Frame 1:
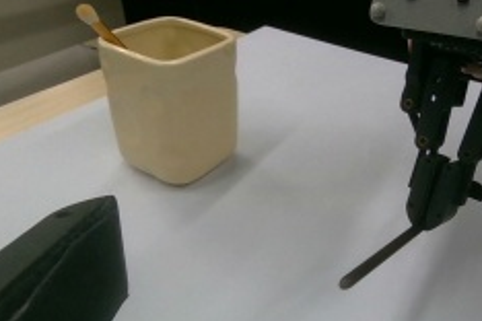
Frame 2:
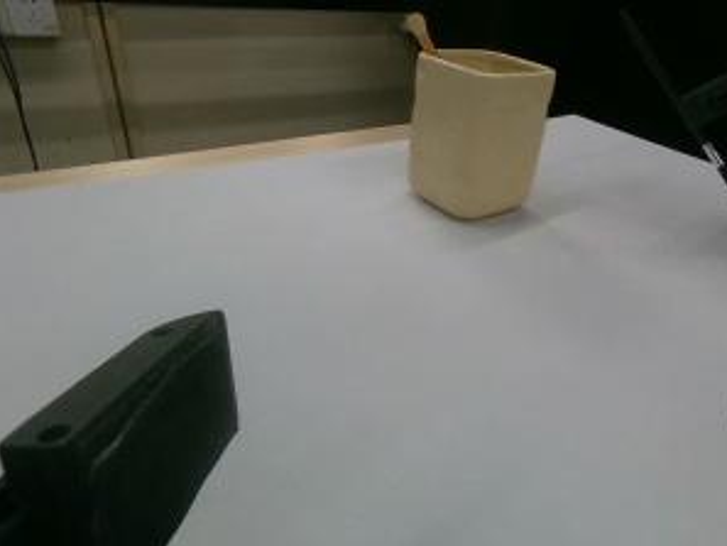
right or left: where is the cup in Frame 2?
right
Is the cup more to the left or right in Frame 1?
left
